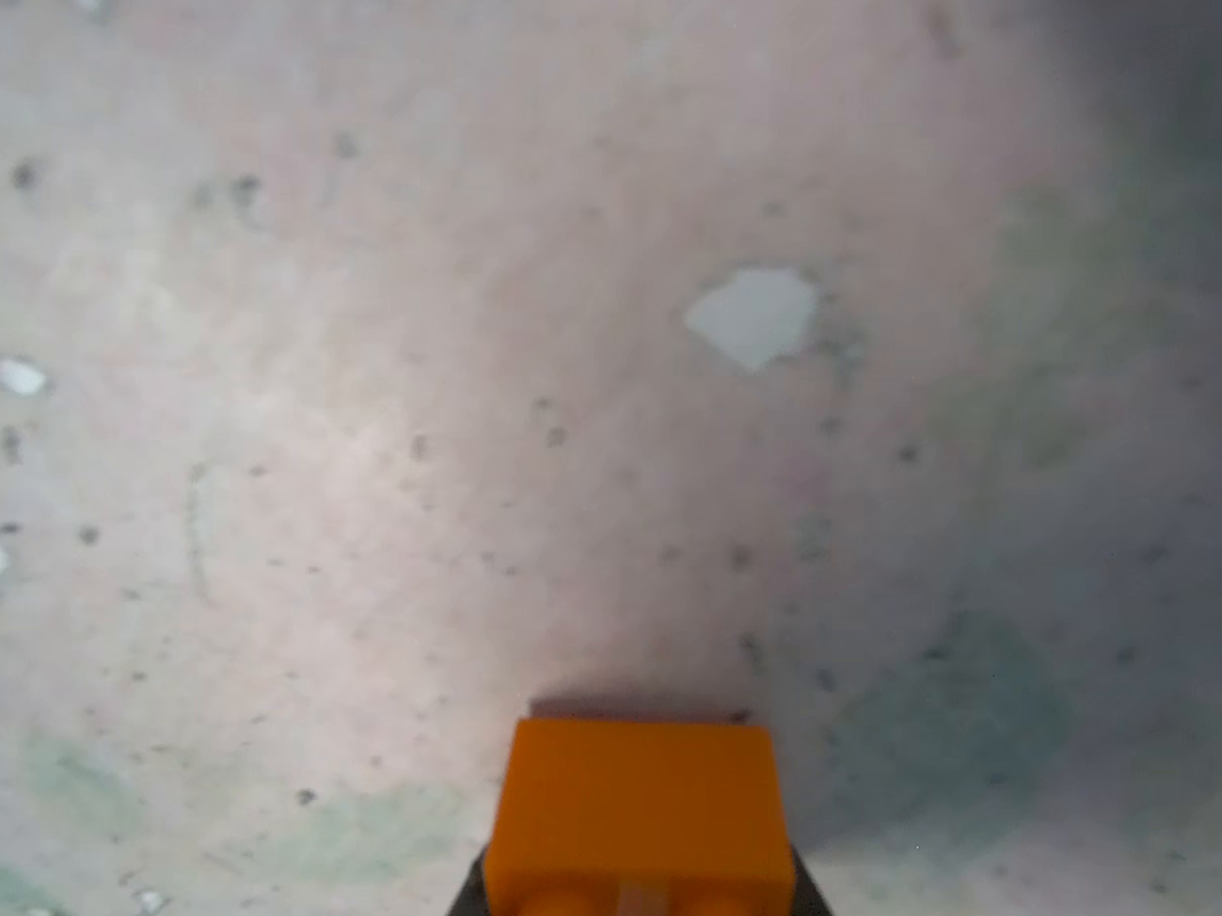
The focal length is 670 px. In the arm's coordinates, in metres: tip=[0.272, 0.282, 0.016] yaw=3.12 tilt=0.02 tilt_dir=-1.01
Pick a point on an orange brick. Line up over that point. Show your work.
Orange brick: pixel (638, 796)
Where the gripper would land: (622, 861)
Gap right in the image ≈ 0.003 m
Gap up in the image ≈ 0.023 m
Image right, in the arm's axes = (cos(yaw), sin(yaw)) = (cos(3.12), sin(3.12)) = (-1.000, 0.022)
Image up, in the arm's axes = (-sin(yaw), cos(yaw)) = (-0.022, -1.000)
Move = gap right · image right + gap up · image up = 0.003 · (-1.000, 0.022) + 0.023 · (-0.022, -1.000) = (-0.004, -0.023) m
New position = tip + move = (0.272, 0.282) + (-0.004, -0.023) = (0.268, 0.259) m
Distance to move = √((-0.004)² + (-0.023)²) = 0.023 m
Lined up before the move (within 0.02 m)? 0.023 ≥ 0.02, so no
